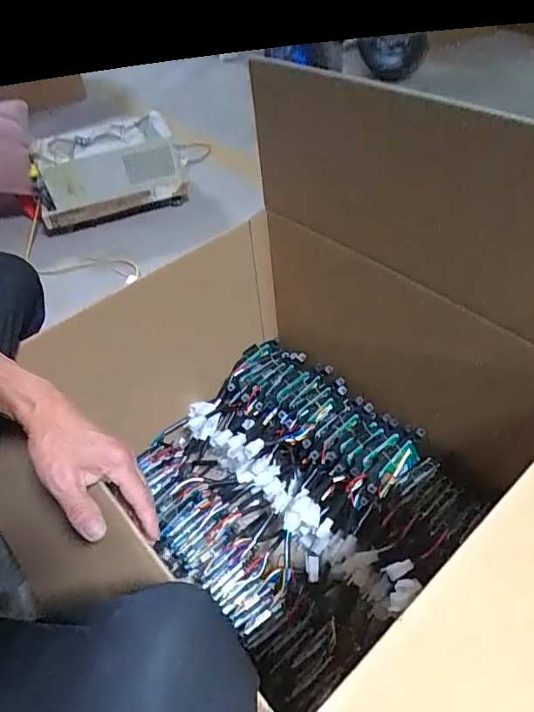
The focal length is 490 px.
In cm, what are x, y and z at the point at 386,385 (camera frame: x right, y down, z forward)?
(21.9, 5.3, 90.2)

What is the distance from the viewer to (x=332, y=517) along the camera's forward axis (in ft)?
2.450

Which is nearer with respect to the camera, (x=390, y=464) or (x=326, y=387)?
(x=390, y=464)

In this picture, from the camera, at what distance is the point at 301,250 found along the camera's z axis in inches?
30.55

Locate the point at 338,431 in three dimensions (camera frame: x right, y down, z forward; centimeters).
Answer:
(11.2, 11.9, 77.9)

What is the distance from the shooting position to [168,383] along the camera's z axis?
45.39 inches

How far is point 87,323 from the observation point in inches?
45.73

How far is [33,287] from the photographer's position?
2.028 ft

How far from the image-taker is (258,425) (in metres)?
0.855

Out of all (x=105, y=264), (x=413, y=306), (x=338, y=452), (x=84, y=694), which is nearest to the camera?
(x=84, y=694)

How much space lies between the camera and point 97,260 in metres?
1.557

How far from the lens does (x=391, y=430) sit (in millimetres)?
760

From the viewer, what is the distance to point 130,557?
1.406 ft

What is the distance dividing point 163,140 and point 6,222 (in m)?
0.660

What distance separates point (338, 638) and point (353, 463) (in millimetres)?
234

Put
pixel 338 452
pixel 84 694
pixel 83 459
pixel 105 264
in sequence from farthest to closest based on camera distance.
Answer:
pixel 105 264, pixel 338 452, pixel 83 459, pixel 84 694

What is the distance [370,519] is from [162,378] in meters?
0.611

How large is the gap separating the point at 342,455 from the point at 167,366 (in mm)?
519

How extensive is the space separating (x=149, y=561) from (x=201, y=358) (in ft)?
2.236

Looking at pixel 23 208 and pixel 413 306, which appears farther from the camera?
pixel 23 208

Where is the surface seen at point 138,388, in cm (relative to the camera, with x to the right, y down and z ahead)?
(-30.9, 7.9, 118.9)

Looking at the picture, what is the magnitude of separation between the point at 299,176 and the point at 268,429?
16.70 inches

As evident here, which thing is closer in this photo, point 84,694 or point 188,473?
point 84,694
